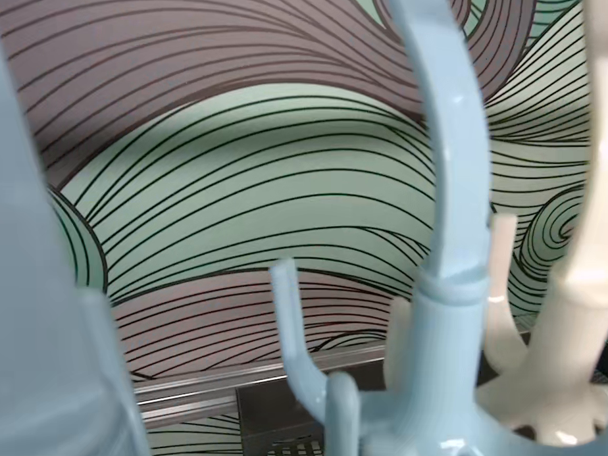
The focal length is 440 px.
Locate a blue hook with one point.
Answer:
(446, 379)

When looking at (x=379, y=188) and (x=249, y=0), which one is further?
(x=379, y=188)

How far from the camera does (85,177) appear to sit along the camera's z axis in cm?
37.2

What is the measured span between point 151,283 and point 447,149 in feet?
1.227

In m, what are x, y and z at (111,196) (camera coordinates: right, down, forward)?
(-0.148, -0.020, 0.380)

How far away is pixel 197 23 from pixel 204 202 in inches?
4.92

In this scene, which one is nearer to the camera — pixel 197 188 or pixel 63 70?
pixel 63 70

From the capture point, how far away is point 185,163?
1.257 ft

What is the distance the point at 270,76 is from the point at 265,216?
0.108 m

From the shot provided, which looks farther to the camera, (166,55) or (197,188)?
(197,188)

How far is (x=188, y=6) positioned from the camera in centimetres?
35.2

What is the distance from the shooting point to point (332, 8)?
0.369 metres

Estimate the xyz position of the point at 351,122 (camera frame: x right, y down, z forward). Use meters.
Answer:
(0.044, -0.083, 0.398)

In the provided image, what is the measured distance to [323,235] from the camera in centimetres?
42.5

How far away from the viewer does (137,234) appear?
39.2 cm

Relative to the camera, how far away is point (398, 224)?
1.441 feet

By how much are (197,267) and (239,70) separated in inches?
6.24

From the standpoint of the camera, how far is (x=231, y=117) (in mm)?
380

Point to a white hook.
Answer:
(589, 310)
